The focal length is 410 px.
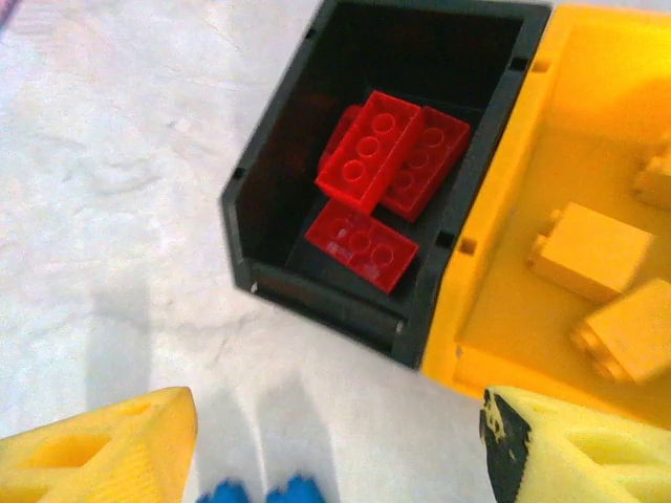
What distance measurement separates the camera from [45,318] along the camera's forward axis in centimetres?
33.5

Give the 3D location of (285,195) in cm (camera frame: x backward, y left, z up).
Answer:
(-25.1, 2.7, 3.5)

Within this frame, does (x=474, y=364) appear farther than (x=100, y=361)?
No

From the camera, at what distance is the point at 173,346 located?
0.953 ft

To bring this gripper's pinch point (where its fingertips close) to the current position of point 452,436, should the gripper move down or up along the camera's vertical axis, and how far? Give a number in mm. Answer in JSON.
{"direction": "down", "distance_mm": 64}

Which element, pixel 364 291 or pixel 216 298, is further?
pixel 216 298

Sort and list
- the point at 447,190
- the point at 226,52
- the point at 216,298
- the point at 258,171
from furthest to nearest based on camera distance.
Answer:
the point at 226,52, the point at 216,298, the point at 447,190, the point at 258,171

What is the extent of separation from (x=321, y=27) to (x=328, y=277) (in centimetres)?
14.6

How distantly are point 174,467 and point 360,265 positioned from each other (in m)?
0.17

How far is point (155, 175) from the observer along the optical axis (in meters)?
0.34

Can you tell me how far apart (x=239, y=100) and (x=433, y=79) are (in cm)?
16.1

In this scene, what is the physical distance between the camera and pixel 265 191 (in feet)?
0.76

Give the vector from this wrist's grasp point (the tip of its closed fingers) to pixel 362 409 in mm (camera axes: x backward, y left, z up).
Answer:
(-147, -17, -56)

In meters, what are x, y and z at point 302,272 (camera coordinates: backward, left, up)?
(-0.272, 0.019, -0.013)

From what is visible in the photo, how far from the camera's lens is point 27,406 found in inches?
12.42

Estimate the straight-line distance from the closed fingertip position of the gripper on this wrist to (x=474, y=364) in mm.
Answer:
115

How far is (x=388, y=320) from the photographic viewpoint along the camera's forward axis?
20.4 cm

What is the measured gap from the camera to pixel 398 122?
0.23 meters

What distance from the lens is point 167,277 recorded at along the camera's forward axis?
30.9 cm

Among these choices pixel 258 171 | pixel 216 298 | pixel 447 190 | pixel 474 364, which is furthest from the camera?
pixel 216 298

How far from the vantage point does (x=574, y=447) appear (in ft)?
0.21

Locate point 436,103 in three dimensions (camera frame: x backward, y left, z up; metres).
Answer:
(-0.276, -0.071, 0.101)

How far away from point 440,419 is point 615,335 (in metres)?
0.10

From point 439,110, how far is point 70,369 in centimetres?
33.1

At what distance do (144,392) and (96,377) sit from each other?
4.6 cm

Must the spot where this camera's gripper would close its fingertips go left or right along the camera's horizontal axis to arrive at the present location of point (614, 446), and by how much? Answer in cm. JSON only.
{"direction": "right", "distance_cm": 4.7}
